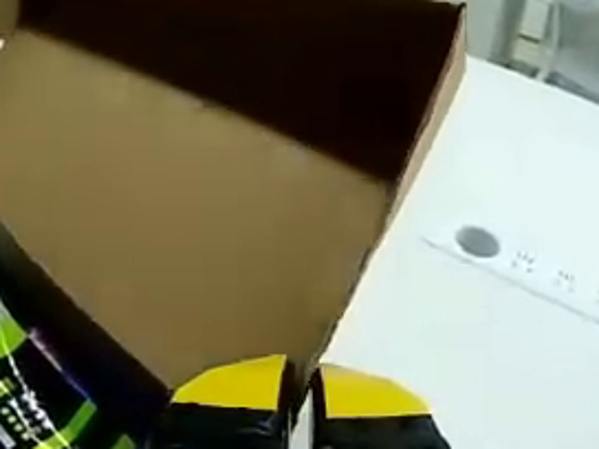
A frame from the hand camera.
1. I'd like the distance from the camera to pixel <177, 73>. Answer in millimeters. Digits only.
205
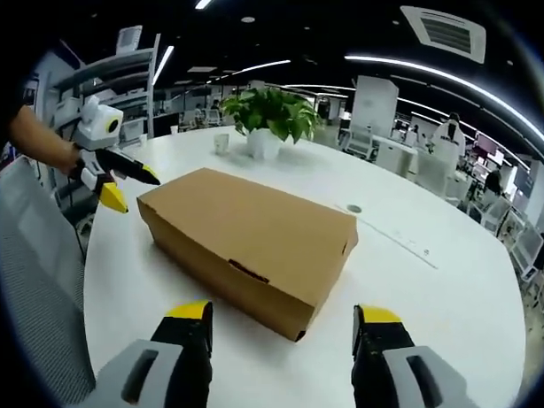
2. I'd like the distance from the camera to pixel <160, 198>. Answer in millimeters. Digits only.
241
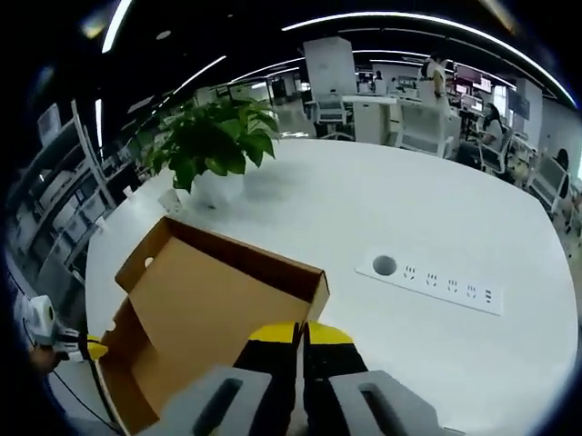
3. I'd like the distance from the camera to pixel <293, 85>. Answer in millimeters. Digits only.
4288
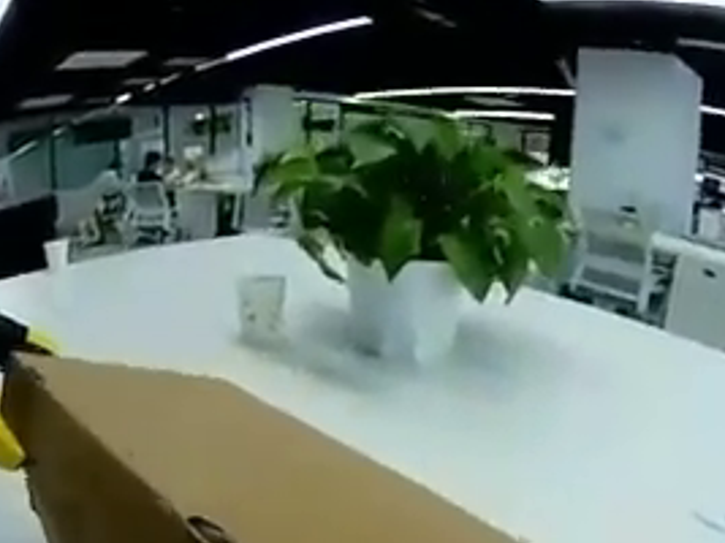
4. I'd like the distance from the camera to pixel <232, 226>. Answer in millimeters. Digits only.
5939
